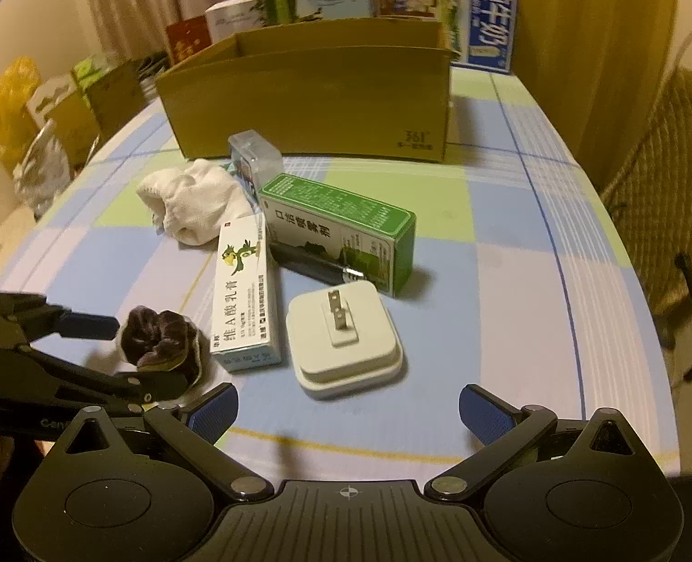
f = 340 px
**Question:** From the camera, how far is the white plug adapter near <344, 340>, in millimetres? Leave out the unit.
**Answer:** 189

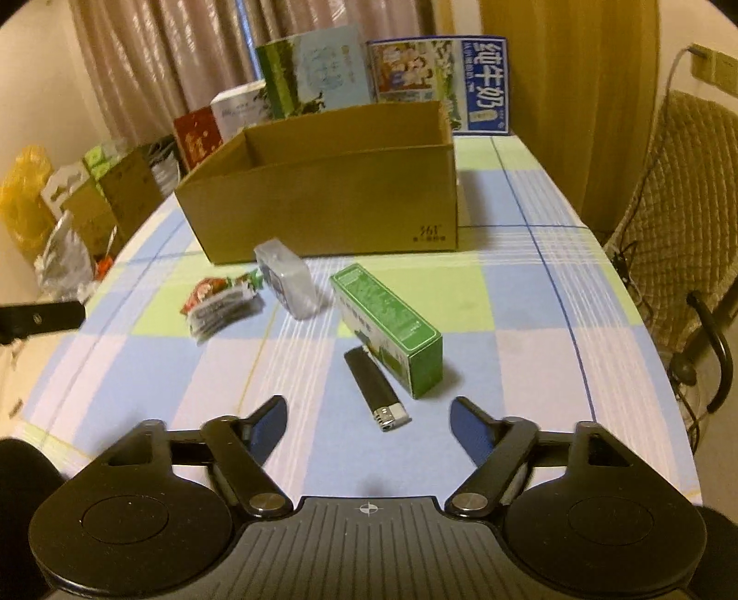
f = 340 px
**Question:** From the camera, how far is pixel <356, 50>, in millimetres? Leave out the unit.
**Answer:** 511

